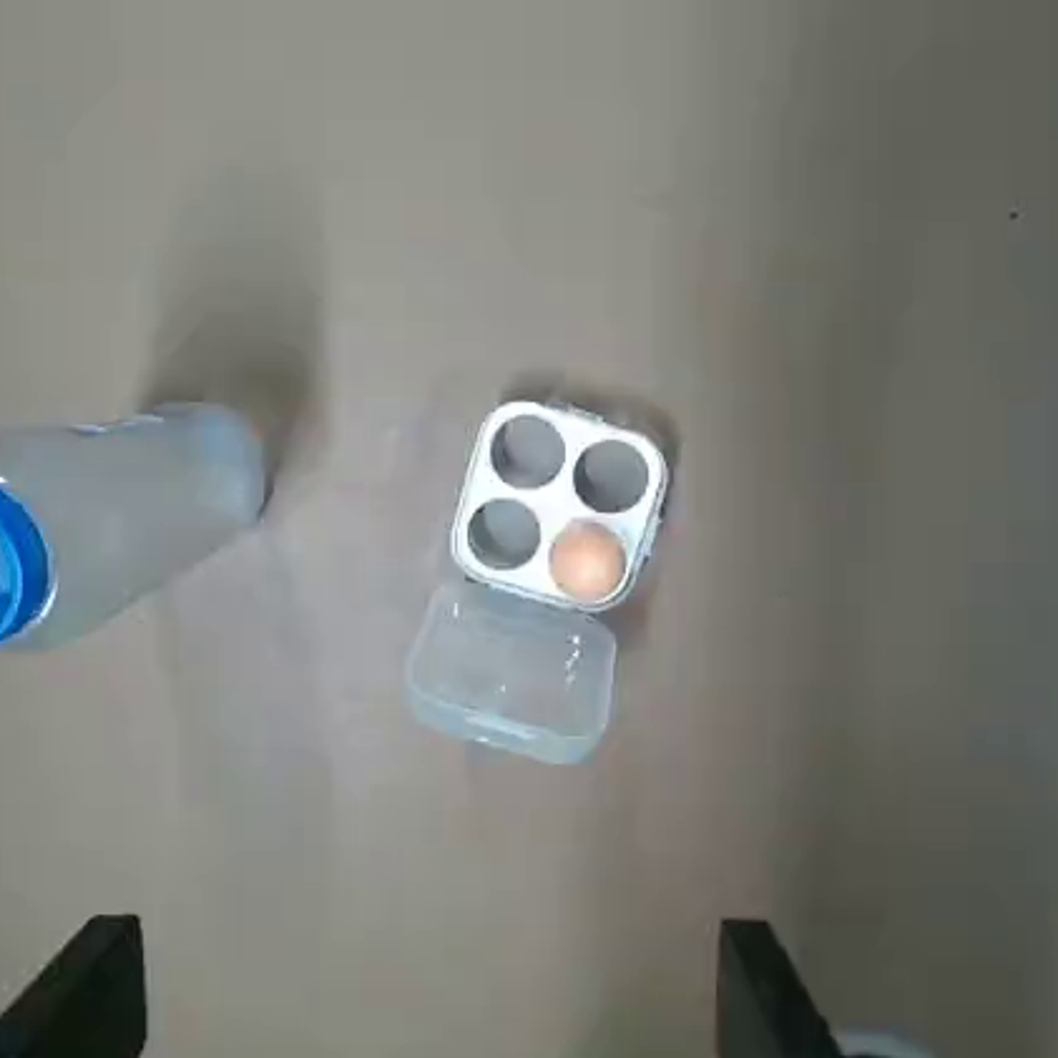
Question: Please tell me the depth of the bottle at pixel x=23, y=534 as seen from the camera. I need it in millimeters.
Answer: 345

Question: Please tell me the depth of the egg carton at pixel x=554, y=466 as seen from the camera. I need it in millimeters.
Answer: 533

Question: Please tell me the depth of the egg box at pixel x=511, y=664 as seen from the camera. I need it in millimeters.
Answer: 511

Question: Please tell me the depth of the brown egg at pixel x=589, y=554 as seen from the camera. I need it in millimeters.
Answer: 515

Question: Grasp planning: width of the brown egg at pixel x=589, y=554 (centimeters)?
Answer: 4.0

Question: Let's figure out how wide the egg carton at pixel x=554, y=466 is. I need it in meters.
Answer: 0.107

